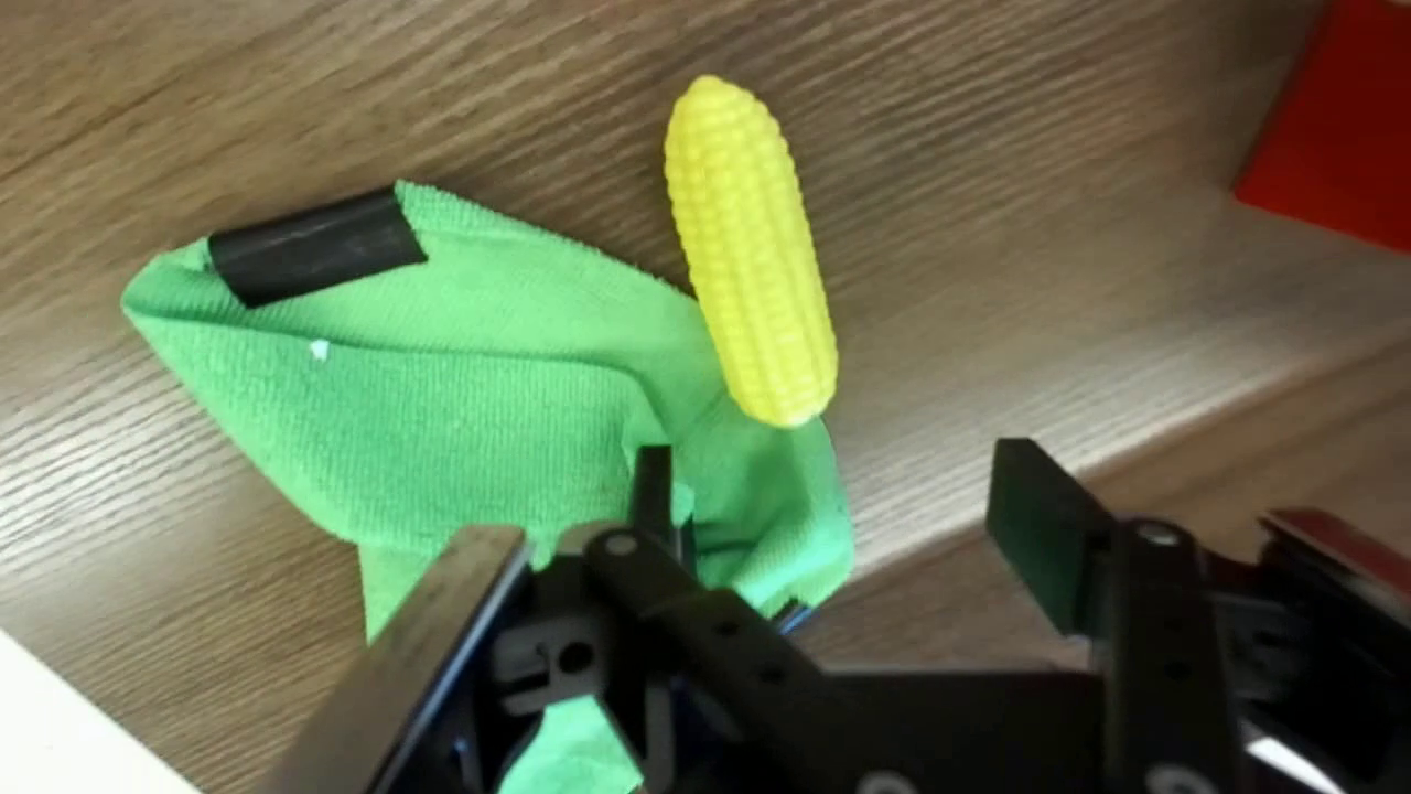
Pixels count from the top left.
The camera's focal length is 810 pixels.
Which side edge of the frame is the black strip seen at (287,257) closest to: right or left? left
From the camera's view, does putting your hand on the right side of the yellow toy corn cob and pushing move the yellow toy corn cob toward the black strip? yes
